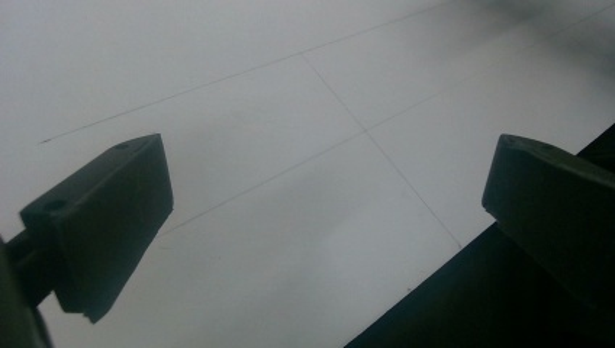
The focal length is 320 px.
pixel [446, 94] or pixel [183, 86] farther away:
Pixel [446, 94].
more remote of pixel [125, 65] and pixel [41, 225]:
Pixel [125, 65].
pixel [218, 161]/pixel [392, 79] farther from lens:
Pixel [392, 79].
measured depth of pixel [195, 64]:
248 mm.
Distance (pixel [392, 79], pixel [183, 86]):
174 mm.
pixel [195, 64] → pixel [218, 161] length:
91 mm.
